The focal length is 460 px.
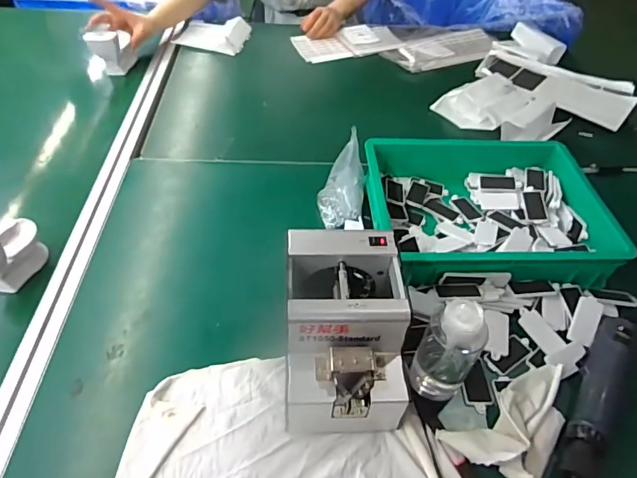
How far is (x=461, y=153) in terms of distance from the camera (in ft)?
2.60

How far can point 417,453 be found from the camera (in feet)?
1.61

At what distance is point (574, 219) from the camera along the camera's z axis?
0.70 meters

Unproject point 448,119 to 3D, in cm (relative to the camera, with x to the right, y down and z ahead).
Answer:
(26.7, -24.4, 93.7)

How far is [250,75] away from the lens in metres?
1.02

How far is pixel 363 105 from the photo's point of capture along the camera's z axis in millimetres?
1009

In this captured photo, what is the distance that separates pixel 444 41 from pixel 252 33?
487 mm

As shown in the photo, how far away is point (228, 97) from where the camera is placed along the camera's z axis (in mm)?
966

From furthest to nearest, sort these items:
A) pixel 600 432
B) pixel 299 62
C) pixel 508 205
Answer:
pixel 299 62, pixel 508 205, pixel 600 432

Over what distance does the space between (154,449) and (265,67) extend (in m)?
0.83

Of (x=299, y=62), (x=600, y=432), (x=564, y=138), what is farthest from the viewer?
(x=299, y=62)

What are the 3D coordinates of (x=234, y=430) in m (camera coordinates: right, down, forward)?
(-0.094, 0.213, 0.508)

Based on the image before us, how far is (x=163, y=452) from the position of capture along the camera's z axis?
48.5 cm

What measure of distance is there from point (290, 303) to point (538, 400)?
0.31 metres

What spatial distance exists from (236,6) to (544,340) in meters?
1.30

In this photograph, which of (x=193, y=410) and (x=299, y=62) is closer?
(x=193, y=410)

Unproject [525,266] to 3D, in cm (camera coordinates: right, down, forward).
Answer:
(27.6, 3.6, 61.0)

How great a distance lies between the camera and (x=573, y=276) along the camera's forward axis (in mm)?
623

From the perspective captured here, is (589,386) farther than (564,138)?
No

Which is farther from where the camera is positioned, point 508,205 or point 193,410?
point 508,205

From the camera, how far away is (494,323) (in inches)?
23.57

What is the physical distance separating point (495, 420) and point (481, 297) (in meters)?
0.16

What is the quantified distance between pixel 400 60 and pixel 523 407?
834mm
